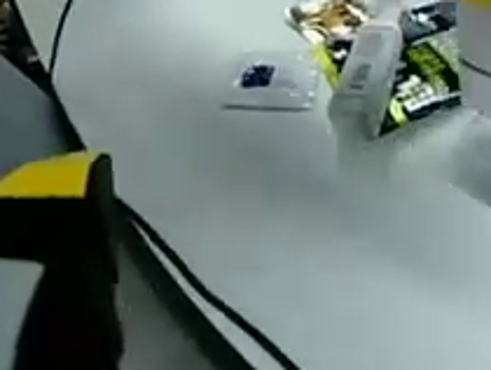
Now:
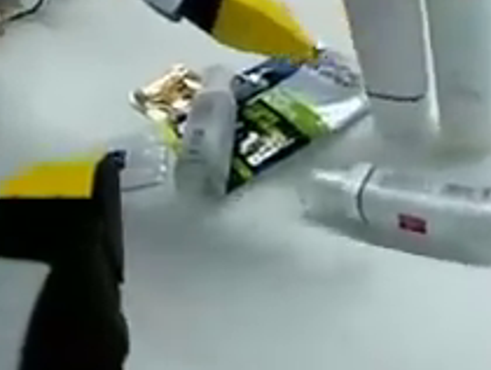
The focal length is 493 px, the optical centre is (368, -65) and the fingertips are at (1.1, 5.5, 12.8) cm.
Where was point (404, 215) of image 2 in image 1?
out of view
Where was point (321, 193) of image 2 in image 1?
[479, 157]
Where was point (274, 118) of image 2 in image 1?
[439, 65]
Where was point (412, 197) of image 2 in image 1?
out of view
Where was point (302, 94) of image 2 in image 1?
[471, 47]
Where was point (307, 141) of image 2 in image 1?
[471, 98]
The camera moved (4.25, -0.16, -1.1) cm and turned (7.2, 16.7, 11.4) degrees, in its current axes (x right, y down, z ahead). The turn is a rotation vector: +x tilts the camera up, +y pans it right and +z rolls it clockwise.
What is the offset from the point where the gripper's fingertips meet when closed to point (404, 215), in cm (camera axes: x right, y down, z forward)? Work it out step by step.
Same point in image 1: out of view, so can't triangulate
Estimated depth ≈ 22.2 cm
Right of the camera ≈ 1.8 cm
Down from the camera ≈ 14.2 cm
From the fingertips = (right, down, depth) - fingertips = (1.8, 14.2, 22.2) - (1.1, 5.5, 12.8) = (0.7, 8.7, 9.4) cm
If I closed now, would that point be between the fingertips? no
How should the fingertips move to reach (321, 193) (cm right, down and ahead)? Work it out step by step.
Same point in image 1: (479, 157)
Lens distortion: too large to triangulate
Estimated depth ≈ 24.9 cm
Right of the camera ≈ -2.7 cm
Down from the camera ≈ 14.4 cm
From the fingertips = (right, down, depth) - fingertips = (-2.7, 14.4, 24.9) - (1.1, 5.5, 12.8) = (-3.8, 8.9, 12.1) cm
If I closed now, would that point be between the fingertips? no
